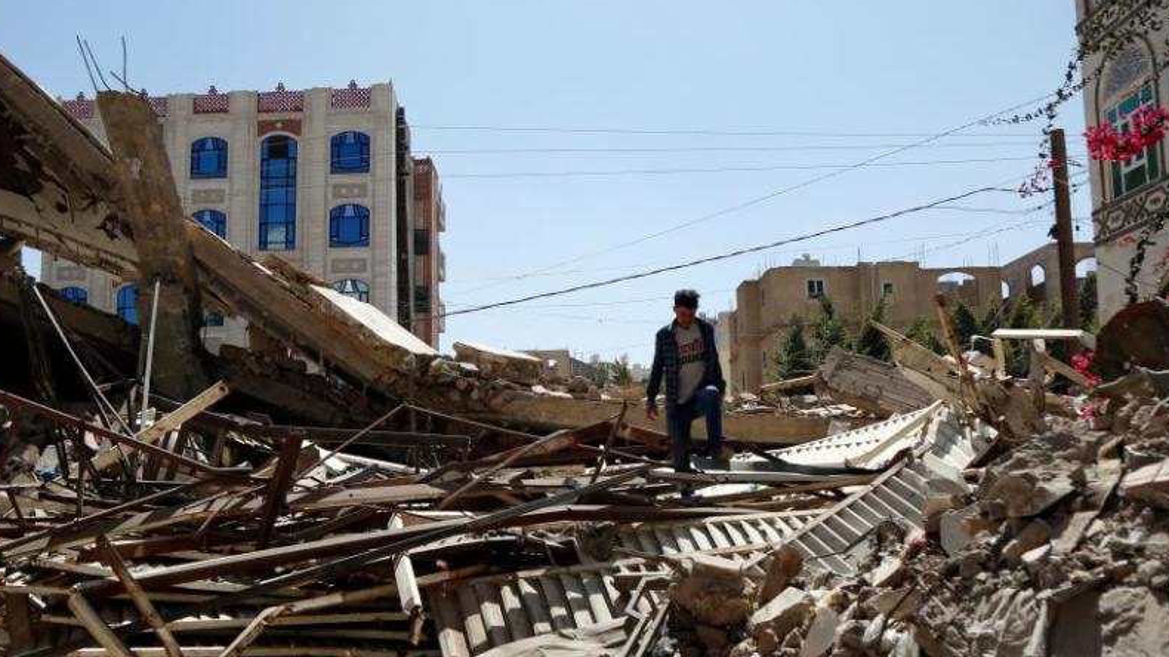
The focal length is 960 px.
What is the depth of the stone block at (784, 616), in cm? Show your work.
Endpoints: (753, 637), (810, 593)
Real size ≈ 27.9 cm
Size in pixels = √((810 − 753)² + (637 − 593)²) = 72 px
Depth = focal length × real size ÷ size in pixels = 960 × 27.9 ÷ 72 = 372.0 cm
